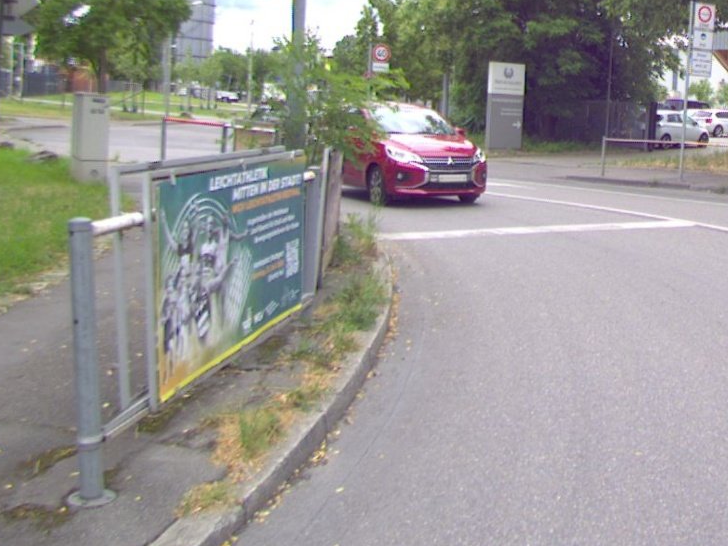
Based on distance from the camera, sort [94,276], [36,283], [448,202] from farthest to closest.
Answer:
[448,202] > [36,283] > [94,276]

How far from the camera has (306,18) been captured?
26.8ft

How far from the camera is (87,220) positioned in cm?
375

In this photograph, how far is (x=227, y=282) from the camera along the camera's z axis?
4987mm

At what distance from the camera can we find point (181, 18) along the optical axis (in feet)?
204

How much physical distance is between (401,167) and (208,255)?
372 inches

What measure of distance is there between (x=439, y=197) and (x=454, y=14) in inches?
812

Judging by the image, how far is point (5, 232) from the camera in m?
8.59

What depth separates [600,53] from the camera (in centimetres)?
4349

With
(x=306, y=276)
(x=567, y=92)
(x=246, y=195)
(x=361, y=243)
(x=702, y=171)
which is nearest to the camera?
(x=246, y=195)

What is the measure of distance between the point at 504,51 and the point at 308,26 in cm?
3591

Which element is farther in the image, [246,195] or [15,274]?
[15,274]

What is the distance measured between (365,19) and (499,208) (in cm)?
3654

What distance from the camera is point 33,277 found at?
7.51 meters

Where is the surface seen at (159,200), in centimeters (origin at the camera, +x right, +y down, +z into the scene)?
(-79, -29, 421)

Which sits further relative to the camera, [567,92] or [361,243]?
[567,92]

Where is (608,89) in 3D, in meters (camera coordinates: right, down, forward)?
(9.47, -6.81, 37.70)

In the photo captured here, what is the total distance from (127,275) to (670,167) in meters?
23.2

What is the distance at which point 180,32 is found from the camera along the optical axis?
2497 inches

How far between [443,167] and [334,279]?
671 centimetres

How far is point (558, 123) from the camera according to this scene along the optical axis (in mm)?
41221

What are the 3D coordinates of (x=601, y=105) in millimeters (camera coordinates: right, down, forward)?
(9825, -6648, 40410)

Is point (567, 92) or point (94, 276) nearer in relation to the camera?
point (94, 276)
